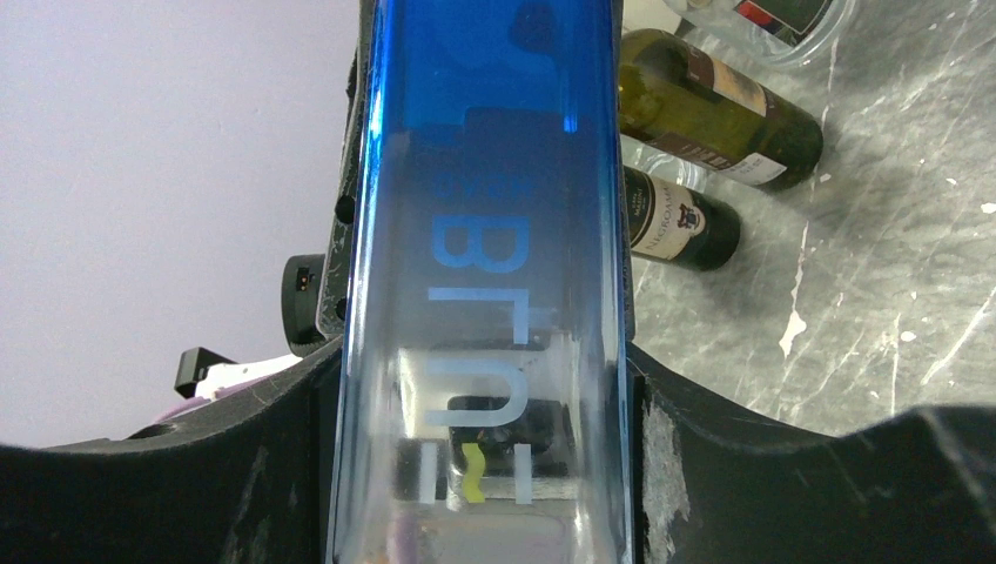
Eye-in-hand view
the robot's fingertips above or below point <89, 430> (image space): above
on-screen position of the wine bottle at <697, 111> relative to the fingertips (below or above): above
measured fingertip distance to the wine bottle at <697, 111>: 281 millimetres
